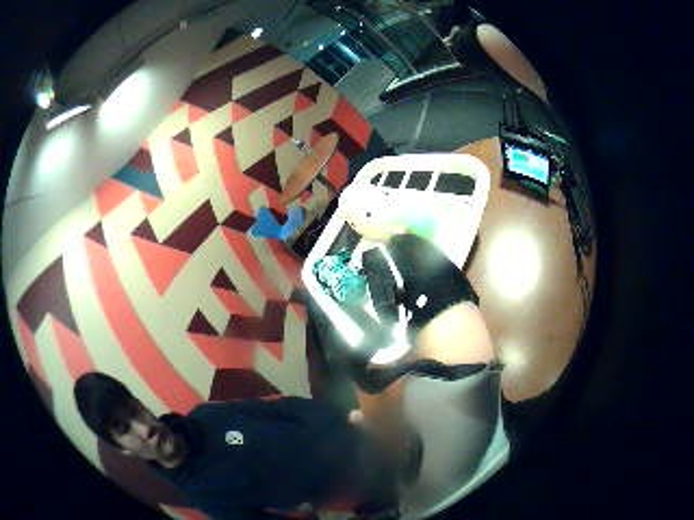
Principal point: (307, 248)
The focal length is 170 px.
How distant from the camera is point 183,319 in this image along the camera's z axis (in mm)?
1020

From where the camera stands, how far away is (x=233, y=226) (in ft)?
6.83

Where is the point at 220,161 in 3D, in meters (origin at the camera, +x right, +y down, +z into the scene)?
(-1.088, -1.089, 1.792)

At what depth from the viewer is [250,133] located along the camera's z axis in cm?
179.4

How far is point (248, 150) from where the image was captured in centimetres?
188.1

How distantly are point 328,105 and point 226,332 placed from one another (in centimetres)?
298.2

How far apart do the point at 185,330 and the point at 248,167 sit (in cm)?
192.8

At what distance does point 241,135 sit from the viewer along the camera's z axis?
176.9 cm

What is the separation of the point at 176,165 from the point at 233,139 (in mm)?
756

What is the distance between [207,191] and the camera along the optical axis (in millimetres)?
1817

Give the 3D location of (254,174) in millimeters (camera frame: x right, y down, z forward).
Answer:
(-693, -977, 2034)

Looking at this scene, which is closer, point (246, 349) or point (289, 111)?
point (246, 349)

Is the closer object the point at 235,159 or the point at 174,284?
the point at 174,284

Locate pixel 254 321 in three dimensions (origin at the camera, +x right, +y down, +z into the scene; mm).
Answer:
(-500, 691, 1468)

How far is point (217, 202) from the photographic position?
1.94 meters

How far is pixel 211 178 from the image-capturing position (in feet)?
5.92

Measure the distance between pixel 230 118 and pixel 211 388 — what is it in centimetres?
268.5

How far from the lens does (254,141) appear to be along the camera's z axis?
6.098ft

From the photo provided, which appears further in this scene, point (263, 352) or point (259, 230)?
point (259, 230)

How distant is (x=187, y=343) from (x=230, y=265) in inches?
36.45

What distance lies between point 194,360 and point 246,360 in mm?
411
